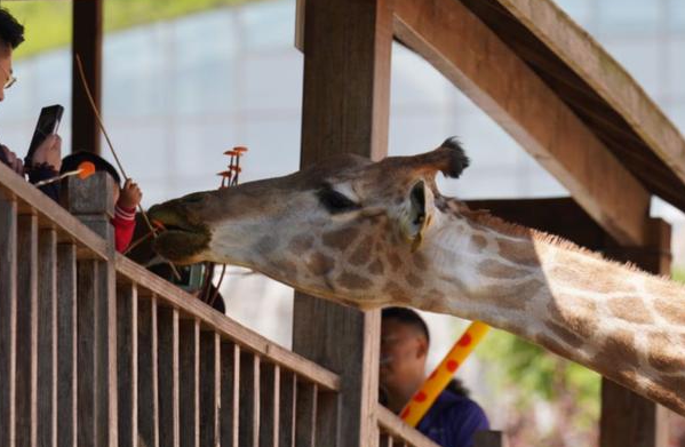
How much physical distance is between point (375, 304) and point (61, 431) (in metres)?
3.34

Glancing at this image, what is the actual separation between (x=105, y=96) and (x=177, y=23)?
489cm

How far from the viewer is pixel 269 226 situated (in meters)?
12.6

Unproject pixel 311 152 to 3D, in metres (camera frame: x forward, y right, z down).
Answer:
(13.62, -0.11, -0.26)

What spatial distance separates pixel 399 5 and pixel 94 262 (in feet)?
13.2

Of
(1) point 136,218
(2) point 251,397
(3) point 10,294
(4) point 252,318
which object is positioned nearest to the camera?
(3) point 10,294

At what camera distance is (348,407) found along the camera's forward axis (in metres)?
13.3

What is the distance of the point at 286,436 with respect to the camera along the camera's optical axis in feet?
41.7

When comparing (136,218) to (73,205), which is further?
(136,218)

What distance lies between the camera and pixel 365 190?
12.7 m

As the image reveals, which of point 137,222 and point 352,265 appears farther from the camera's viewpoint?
point 137,222

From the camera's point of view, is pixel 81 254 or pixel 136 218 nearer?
pixel 81 254

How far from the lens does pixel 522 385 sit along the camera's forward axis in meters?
48.2

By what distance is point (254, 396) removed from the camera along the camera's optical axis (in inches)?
473

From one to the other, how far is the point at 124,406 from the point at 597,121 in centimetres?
779

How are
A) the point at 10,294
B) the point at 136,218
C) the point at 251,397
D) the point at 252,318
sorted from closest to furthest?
the point at 10,294 < the point at 251,397 < the point at 136,218 < the point at 252,318

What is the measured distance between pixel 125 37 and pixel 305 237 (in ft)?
197

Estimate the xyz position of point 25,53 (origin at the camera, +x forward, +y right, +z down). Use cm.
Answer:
(7369, -620, -334)

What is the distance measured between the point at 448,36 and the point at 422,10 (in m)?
0.50

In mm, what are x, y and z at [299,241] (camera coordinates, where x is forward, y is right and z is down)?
(12751, -147, 62)

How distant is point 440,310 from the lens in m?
12.9

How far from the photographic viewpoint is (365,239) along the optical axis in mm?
12859

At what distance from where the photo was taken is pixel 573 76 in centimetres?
1615
